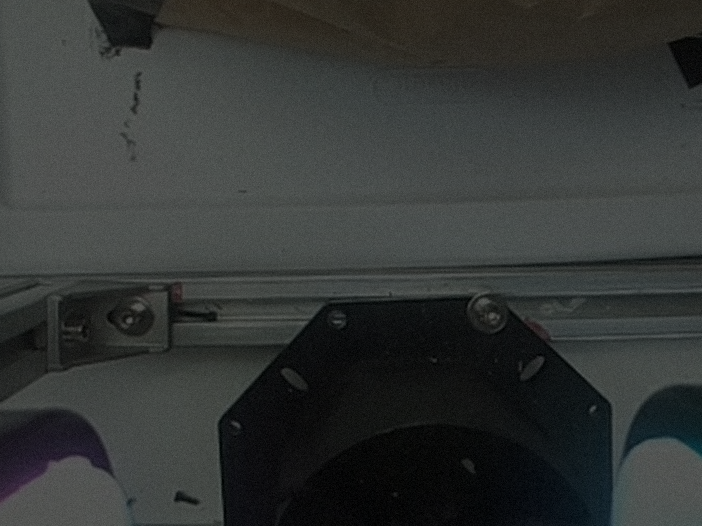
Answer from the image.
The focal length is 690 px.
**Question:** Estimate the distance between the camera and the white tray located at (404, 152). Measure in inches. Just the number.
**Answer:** 10.9

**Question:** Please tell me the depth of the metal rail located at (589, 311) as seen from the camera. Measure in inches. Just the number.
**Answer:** 11.2

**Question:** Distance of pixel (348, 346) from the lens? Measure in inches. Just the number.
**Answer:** 10.8

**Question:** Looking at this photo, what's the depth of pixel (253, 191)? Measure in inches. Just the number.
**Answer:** 11.0

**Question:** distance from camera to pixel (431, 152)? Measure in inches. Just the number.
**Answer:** 10.9

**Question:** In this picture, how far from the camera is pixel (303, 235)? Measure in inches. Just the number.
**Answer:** 11.0

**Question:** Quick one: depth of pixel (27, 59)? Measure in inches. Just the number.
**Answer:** 10.9

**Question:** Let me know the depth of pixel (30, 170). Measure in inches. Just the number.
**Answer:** 11.0

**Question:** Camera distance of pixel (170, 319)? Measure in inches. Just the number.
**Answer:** 11.1

